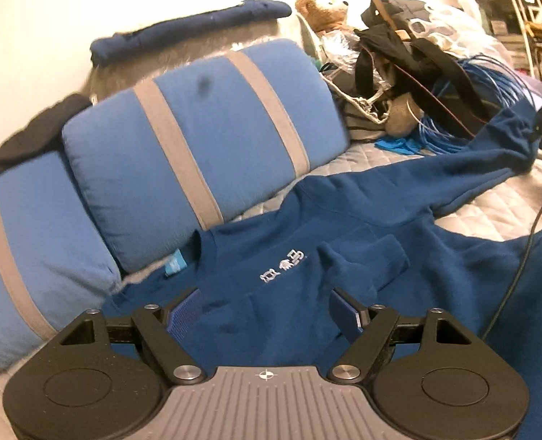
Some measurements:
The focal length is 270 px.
Q: Is it the case that pixel (161, 127) is closer to the camera than pixel (167, 334)?
[A] Yes
[B] No
A: B
Q: Any idea how far pixel (167, 334) is from pixel (261, 409)?
[A] 1.2 in
[B] 0.5 in
[C] 0.8 in
[D] 1.7 in
A: D
Q: Pixel (261, 409) — depth?
[A] 0.5 in
[B] 0.2 in
[C] 0.9 in
[D] 1.8 in
A: D
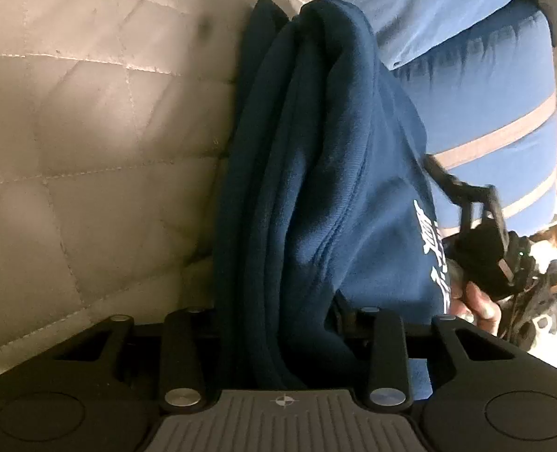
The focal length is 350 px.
Q: Is it the case that pixel (451, 401) is closer to the camera than pixel (431, 25)?
[A] Yes
[B] No
A: A
Q: Any idea how far pixel (198, 416) is from pixel (59, 224)?
[A] 2.1 in
[B] 1.5 in
[C] 1.0 in
[D] 2.9 in
A: A
Q: Pixel (198, 416) — depth?
[A] 3.8 in
[B] 1.2 in
[C] 6.9 in
[D] 2.2 in
A: D
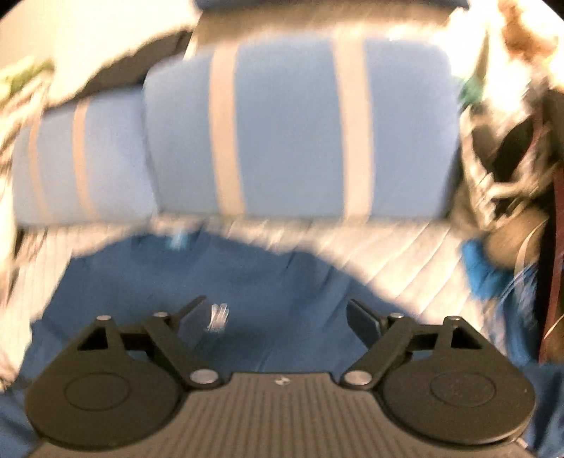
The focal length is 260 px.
Q: Is it the case that pixel (149, 233) is closer to the camera than pixel (96, 61)?
[A] No
[B] Yes
A: B
Q: Any idea how far pixel (96, 61) is from pixel (149, 233)?
[A] 28.4 in
[B] 15.1 in
A: A
Q: Pixel (201, 195) — depth?
[A] 11.9 in
[B] 18.1 in
A: B
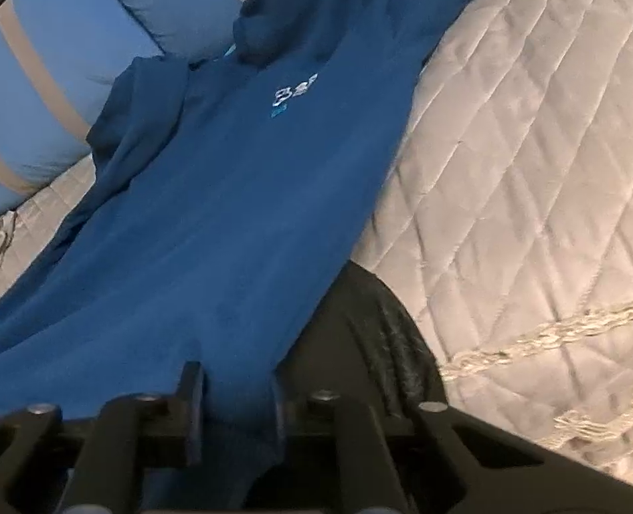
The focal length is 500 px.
Q: Is it the case that pixel (333, 47) is closer to the camera than pixel (167, 136)?
[A] Yes
[B] No
A: A
Q: Any idea how far pixel (65, 59) is from pixel (333, 47)?
[A] 36.3 in
[B] 18.0 in
A: B
Q: Pixel (561, 166) — depth?
[A] 20.6 in
[B] 11.7 in
A: B
